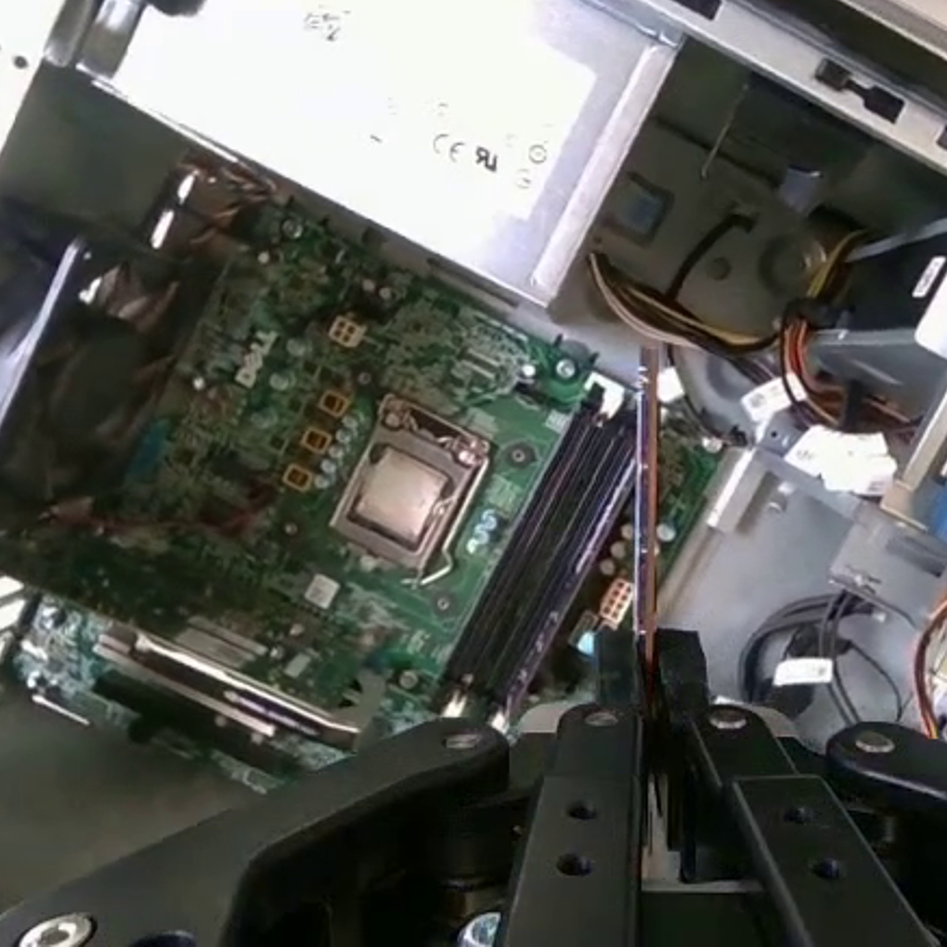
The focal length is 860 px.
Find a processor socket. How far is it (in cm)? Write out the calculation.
Location: (417, 475)
Opposite edges: (380, 558), (440, 419)
Apparent size = √((440 − 380)² + (558 − 419)²) = 151 px
True size ≈ 6.7 cm
Depth = focal length × true size ÷ apparent size = 860 × 6.7 ÷ 151 = 38.2 cm
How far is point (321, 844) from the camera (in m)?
0.089
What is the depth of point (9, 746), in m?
0.353
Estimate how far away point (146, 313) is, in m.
0.286
